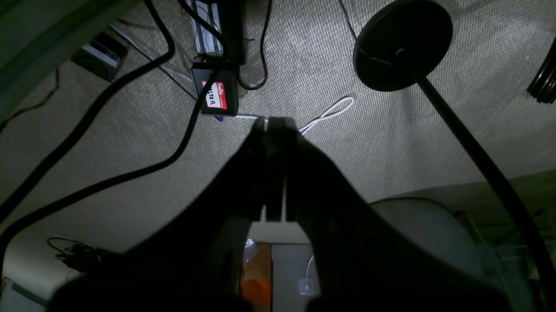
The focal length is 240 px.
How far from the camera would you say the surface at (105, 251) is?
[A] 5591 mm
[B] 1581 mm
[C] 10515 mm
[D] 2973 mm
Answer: [B] 1581 mm
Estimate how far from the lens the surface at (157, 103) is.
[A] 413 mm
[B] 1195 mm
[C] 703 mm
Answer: [C] 703 mm
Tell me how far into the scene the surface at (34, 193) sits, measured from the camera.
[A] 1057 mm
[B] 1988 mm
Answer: [A] 1057 mm
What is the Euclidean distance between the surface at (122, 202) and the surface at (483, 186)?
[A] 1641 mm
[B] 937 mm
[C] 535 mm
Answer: [A] 1641 mm
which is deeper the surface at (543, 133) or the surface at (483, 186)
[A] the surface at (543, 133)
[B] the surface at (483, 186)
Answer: [B] the surface at (483, 186)
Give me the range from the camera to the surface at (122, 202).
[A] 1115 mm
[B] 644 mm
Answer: [A] 1115 mm
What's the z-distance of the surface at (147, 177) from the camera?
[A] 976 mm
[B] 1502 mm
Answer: [A] 976 mm
